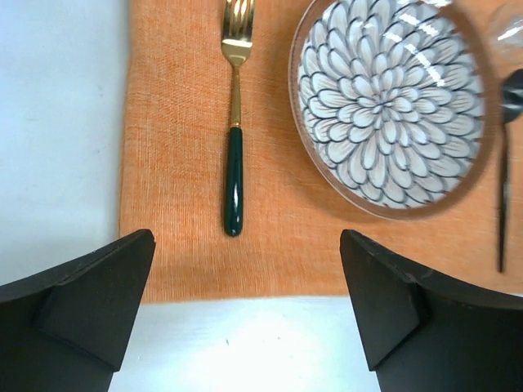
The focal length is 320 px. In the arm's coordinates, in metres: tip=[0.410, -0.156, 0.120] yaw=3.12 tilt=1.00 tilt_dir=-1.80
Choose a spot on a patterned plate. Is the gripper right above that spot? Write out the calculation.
Patterned plate: at (396, 118)
Where the gripper would land: (218, 231)
Error right in the image ≈ 0.160 m
Error up in the image ≈ 0.099 m
Image right, in the arm's axes = (cos(yaw), sin(yaw)) = (cos(3.12), sin(3.12)) = (-1.000, 0.022)
Image up, in the arm's axes = (-sin(yaw), cos(yaw)) = (-0.022, -1.000)
Move = error right * image right + error up * image up = 0.160 * (-1.000, 0.022) + 0.099 * (-0.022, -1.000) = (-0.162, -0.095) m
New position = tip + move = (0.410, -0.156) + (-0.162, -0.095) = (0.248, -0.251) m
Length of the move = sqrt((-0.162)^2 + (-0.095)^2) = 0.188 m
Lined up (within 0.02 m)? 0.188 >= 0.02, so no
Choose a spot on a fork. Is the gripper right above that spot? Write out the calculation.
Fork: at (237, 34)
Where the gripper would land: (218, 231)
Error right in the image ≈ 0.012 m
Error up in the image ≈ 0.149 m
Image right, in the arm's axes = (cos(yaw), sin(yaw)) = (cos(3.12), sin(3.12)) = (-1.000, 0.022)
Image up, in the arm's axes = (-sin(yaw), cos(yaw)) = (-0.022, -1.000)
Move = error right * image right + error up * image up = 0.012 * (-1.000, 0.022) + 0.149 * (-0.022, -1.000) = (-0.015, -0.149) m
New position = tip + move = (0.410, -0.156) + (-0.015, -0.149) = (0.395, -0.305) m
Length of the move = sqrt((-0.015)^2 + (-0.149)^2) = 0.150 m
Lined up (within 0.02 m)? 0.150 >= 0.02, so no
